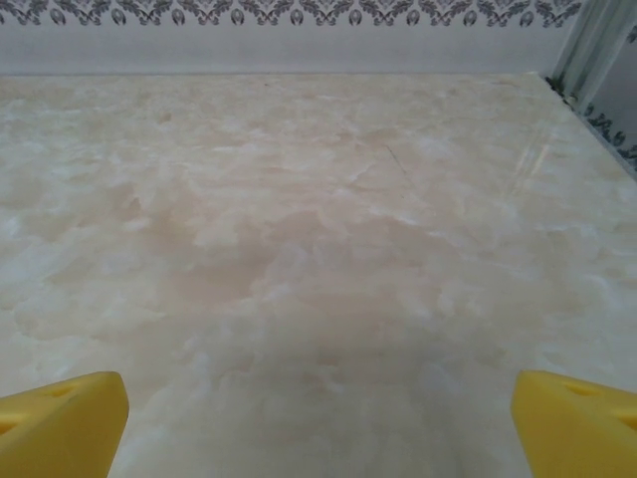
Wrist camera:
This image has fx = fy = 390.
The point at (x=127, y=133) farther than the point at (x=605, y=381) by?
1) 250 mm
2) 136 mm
2)
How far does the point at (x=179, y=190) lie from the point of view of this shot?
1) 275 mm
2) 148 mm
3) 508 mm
1)
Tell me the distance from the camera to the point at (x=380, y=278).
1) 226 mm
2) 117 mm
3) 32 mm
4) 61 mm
1)
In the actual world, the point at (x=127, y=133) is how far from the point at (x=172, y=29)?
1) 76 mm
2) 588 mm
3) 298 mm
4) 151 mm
4)
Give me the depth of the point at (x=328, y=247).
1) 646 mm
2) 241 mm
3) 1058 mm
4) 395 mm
2)
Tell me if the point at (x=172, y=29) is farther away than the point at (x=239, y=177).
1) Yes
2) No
1)
